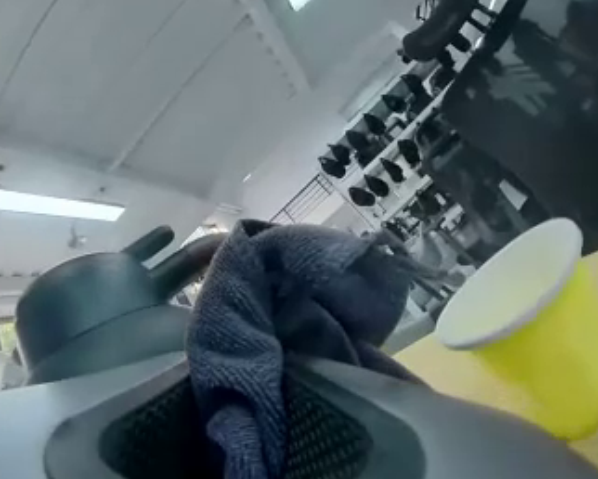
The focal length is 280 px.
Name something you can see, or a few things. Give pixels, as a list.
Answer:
- yellow paper cup (537, 333)

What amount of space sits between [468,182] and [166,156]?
2756 mm

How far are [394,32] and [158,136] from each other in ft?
10.616

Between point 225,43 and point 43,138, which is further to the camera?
point 225,43

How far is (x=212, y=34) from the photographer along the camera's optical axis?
1931 millimetres

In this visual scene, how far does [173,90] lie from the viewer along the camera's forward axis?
2129 mm

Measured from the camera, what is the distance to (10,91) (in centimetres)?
109.9

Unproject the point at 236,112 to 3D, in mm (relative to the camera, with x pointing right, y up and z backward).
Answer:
(-678, 1459, -2955)

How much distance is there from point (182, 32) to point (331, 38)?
1924mm

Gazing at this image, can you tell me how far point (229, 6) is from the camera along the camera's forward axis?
1814 millimetres

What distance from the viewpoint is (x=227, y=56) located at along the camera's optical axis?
223.8 cm

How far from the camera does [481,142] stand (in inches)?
25.58

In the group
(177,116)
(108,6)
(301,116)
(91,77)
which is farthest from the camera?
(301,116)

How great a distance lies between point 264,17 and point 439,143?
5.749ft

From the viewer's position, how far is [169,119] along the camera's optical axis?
2381 millimetres

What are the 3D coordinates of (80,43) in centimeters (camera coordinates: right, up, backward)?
(-141.5, 131.9, -124.9)

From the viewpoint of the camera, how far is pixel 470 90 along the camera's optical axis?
633mm

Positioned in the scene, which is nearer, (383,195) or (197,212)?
(383,195)
